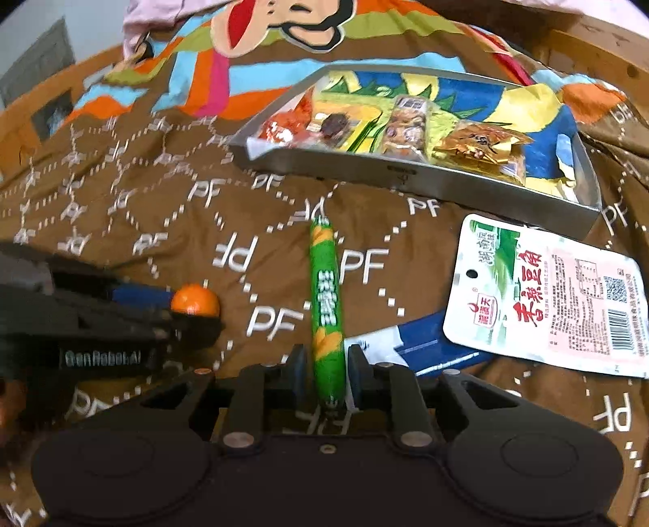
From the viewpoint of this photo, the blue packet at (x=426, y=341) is 162mm away.
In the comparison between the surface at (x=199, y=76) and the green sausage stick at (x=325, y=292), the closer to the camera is the green sausage stick at (x=325, y=292).
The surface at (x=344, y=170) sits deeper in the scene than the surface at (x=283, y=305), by 57mm.
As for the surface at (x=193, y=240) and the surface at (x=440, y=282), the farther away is the surface at (x=193, y=240).
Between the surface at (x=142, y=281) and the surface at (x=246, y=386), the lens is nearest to the surface at (x=246, y=386).
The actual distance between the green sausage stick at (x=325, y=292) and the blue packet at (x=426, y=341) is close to 64mm.
